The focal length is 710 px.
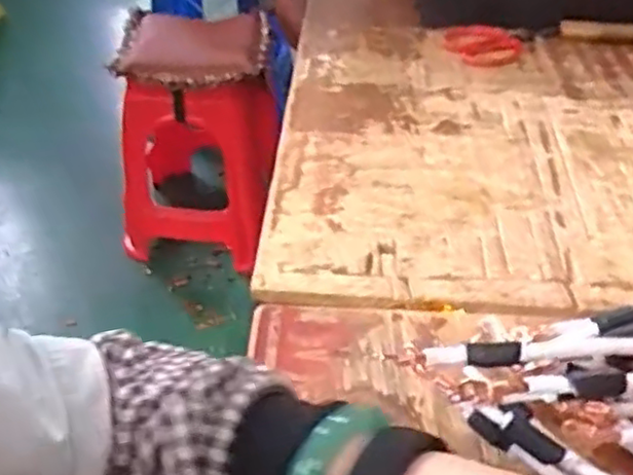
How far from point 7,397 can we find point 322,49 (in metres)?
0.719

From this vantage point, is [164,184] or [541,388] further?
[164,184]

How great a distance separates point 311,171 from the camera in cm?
68.7

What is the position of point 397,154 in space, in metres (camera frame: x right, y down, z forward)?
(0.080, -0.082, 0.714)

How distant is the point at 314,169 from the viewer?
0.687 metres

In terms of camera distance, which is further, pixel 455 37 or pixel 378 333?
pixel 455 37

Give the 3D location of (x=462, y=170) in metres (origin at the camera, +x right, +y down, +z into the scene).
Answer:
(0.140, -0.065, 0.691)

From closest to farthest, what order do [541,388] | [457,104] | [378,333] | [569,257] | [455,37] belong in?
[541,388], [378,333], [569,257], [457,104], [455,37]

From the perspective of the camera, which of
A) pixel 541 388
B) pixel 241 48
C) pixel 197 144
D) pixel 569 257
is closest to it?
pixel 541 388

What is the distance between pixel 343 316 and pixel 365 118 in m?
0.297

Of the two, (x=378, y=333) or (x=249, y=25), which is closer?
(x=378, y=333)

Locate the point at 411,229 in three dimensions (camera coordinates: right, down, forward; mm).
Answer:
(81, -7, 611)

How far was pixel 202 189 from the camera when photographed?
204.7cm

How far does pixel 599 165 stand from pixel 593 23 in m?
0.308

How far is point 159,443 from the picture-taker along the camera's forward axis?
0.935ft

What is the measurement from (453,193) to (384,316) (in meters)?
0.176

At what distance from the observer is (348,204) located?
2.108ft

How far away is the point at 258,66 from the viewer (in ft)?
4.791

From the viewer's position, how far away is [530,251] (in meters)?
0.591

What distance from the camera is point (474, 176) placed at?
681mm

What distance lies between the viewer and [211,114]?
1.499 meters

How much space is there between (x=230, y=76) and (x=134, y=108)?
0.814ft

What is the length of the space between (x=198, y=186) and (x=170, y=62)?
0.524 metres
